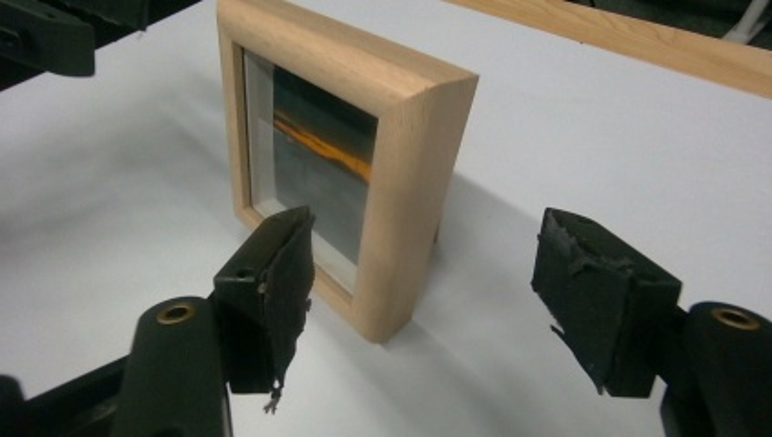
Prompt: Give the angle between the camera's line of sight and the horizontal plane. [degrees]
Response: Approx. 52°.

